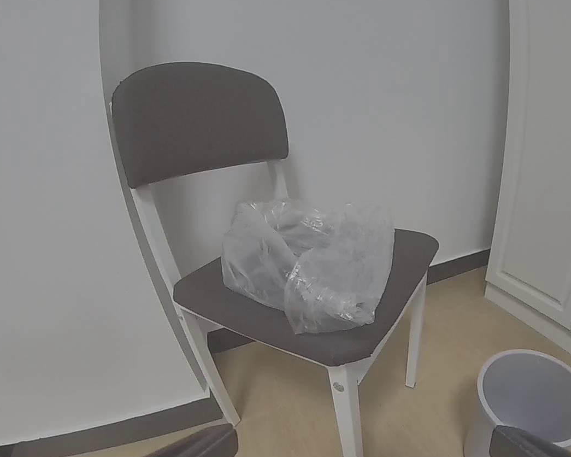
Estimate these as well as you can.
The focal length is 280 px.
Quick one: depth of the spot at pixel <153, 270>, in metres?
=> 0.558 metres
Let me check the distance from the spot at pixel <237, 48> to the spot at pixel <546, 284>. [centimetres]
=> 115.3 centimetres
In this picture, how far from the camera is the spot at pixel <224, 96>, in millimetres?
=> 554 millimetres
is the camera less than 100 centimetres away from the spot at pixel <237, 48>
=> yes
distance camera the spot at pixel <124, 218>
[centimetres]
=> 51.2 centimetres
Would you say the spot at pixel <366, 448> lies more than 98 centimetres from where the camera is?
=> no
